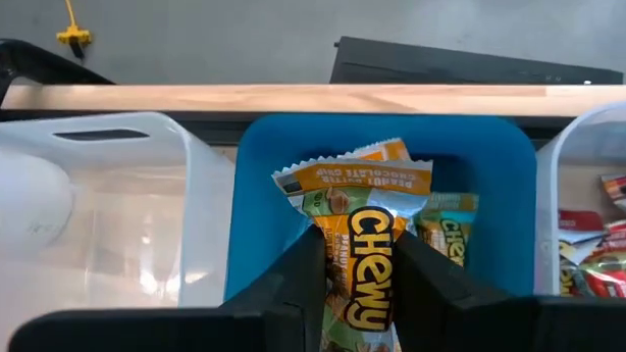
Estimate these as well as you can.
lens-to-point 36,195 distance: 22.6 cm.
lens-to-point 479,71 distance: 55.4 cm.
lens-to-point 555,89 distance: 18.6 cm.
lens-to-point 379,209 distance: 9.2 cm.
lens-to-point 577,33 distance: 97.7 cm.
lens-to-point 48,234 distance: 24.1 cm.
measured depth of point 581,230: 14.5 cm.
